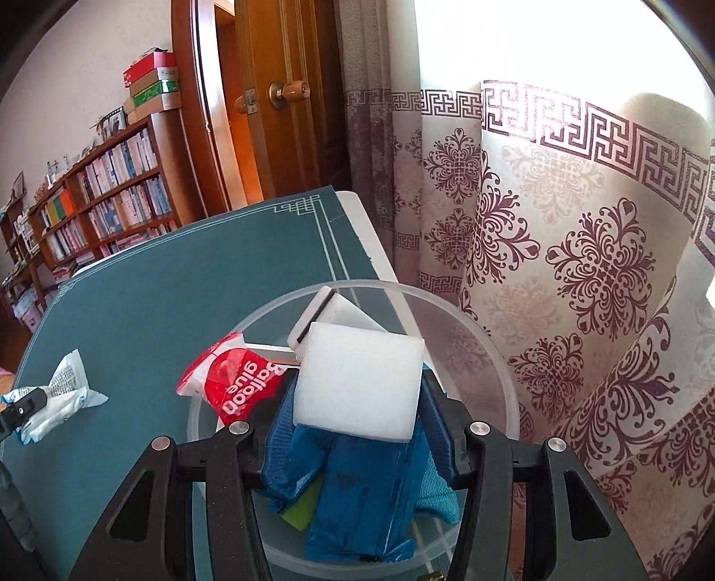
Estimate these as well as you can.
The open door at pixel (277,111): how much farther than the surface at (366,403)? Report lengths in mm. 380
Tell me which of the white foam block at pixel (362,380) and the surface at (168,294) is more distant from the lens. surface at (168,294)
Estimate the true distance between the open door at pixel (277,111) and the surface at (168,203). Report lengths in mm. 951
Looking at this photo, is the patterned curtain at pixel (559,250) farther from the camera than the surface at (149,309)? No.
closer one? the surface at (475,174) / the surface at (272,455) surface at (272,455)
Tell me the distance from the viewpoint to the surface at (231,213). Report lengths in mm. 474
What's the depth to the surface at (168,203)? Report lengths in mm. 1051
